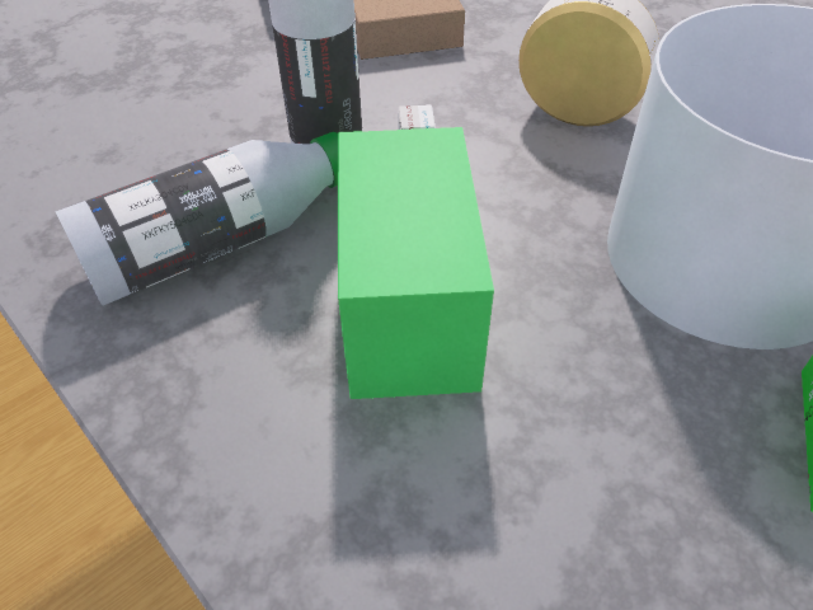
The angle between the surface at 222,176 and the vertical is 69 degrees.
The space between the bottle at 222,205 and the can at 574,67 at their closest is 14.1 centimetres.
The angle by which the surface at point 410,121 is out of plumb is 89 degrees.
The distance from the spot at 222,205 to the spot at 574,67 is 24.1 centimetres.
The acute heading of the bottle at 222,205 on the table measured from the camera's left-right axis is 33 degrees.
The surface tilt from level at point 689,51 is 90 degrees.
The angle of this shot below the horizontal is 49 degrees.
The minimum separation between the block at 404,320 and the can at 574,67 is 12.8 centimetres.
